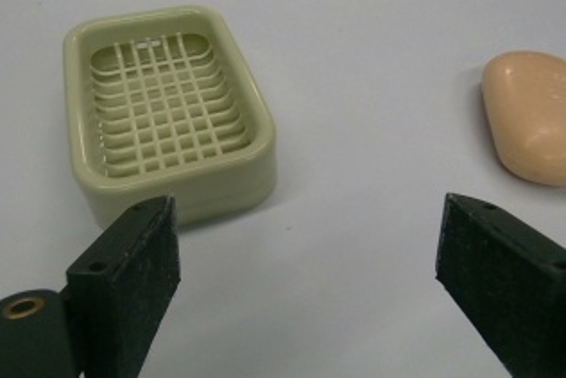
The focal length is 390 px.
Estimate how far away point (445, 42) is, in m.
0.260
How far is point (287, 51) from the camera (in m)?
0.249
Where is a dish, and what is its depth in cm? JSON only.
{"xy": [165, 111], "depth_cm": 19.0}
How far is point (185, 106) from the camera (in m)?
0.193
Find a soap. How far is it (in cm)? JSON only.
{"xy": [547, 117], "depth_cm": 18.7}
